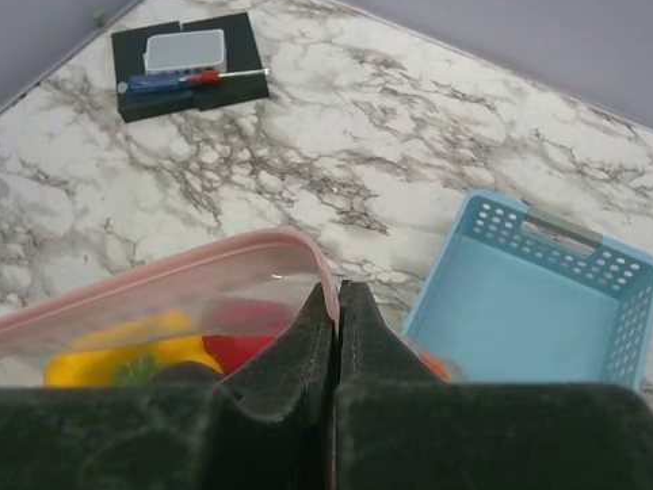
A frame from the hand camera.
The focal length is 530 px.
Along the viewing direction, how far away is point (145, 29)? 31.1 inches or so.
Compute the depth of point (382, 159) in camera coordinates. About 27.1 inches.
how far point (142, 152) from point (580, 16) The distance is about 23.3 inches.
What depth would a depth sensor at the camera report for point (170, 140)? It's roughly 28.4 inches from the lens.
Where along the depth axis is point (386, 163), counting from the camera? Estimated at 27.0 inches.
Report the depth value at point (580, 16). It's roughly 25.1 inches from the lens.
